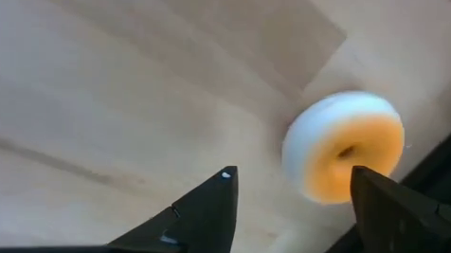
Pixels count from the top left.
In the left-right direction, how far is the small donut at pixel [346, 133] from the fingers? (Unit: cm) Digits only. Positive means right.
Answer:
1.6
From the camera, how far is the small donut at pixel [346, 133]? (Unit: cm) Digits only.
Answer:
11.0
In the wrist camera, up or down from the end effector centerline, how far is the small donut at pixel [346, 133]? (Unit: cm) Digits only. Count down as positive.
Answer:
-1.6
